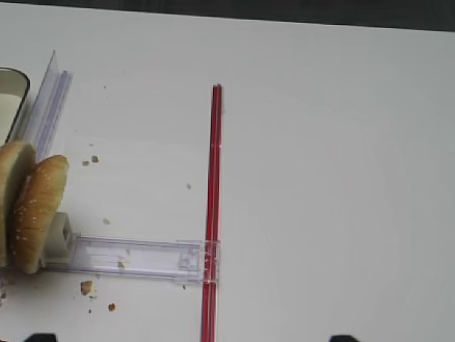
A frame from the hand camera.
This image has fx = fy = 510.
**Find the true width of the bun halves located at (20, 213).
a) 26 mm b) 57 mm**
a) 26 mm

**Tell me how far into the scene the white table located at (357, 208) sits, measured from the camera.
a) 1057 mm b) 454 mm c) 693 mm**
b) 454 mm

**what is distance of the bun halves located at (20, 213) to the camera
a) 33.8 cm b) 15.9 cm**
a) 33.8 cm

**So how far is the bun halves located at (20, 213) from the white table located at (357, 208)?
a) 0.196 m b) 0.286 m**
b) 0.286 m

